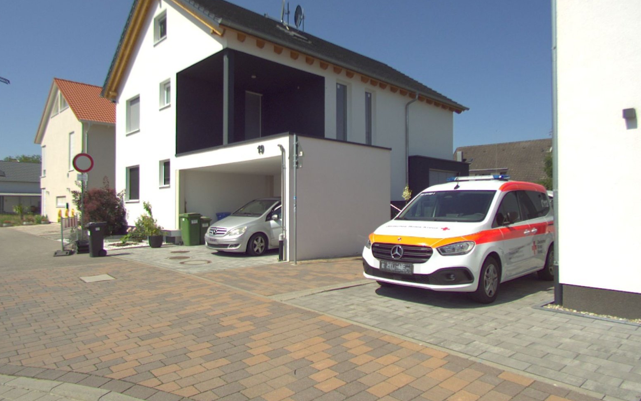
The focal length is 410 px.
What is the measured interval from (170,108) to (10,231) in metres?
15.8

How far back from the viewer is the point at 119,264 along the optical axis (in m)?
9.61

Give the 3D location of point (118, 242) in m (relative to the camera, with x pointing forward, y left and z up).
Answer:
(14.82, 7.54, -1.54)

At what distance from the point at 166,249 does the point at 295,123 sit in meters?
6.74

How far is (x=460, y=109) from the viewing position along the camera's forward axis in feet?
71.5

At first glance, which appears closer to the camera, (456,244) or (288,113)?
(456,244)

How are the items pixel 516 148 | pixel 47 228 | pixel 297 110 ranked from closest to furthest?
pixel 297 110, pixel 47 228, pixel 516 148

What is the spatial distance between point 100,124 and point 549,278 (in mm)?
22187

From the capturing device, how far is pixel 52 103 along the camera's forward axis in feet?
85.1

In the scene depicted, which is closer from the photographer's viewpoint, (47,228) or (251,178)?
(251,178)

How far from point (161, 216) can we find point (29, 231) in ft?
41.9

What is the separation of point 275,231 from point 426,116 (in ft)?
39.5

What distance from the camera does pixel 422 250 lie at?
5.64 metres

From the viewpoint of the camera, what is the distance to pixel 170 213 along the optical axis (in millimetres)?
14163

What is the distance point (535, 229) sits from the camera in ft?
23.0

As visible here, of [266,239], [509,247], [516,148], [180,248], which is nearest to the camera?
[509,247]

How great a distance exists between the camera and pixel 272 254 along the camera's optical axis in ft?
37.6

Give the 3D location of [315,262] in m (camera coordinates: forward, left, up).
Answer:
(10.31, 0.15, -1.51)

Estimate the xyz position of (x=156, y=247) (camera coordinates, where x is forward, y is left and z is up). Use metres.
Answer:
(12.85, 5.29, -1.47)

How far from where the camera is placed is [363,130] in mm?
16484

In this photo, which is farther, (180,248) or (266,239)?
(180,248)

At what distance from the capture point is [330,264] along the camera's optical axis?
9.81 meters

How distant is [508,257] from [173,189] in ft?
36.9
